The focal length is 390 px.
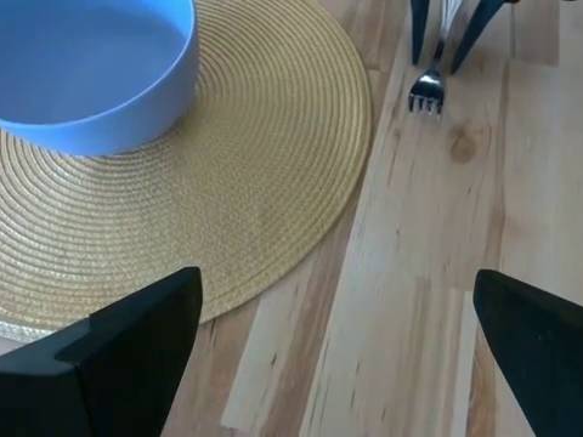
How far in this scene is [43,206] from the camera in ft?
0.940

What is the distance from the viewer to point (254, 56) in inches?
13.54

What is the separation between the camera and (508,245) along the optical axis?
0.854ft

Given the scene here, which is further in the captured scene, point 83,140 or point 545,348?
point 83,140

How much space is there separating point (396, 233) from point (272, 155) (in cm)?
10.8

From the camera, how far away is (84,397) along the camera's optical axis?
6.0 cm

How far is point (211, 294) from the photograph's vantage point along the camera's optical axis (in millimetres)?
254

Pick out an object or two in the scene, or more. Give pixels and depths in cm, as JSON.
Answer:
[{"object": "fork", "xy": [428, 88], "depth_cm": 31.1}]

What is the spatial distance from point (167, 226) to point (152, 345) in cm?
20.6

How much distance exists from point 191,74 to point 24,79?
0.124 m

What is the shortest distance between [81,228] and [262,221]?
125 mm

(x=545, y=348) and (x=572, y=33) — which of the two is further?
(x=572, y=33)

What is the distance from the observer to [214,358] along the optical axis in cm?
23.7

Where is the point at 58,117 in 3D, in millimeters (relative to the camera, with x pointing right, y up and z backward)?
(-170, 74, -296)

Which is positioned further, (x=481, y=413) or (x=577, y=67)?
(x=577, y=67)

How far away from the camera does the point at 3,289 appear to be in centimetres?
26.1

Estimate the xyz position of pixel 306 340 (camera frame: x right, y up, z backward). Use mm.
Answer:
(10, -75, -240)

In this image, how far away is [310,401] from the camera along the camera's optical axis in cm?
22.5
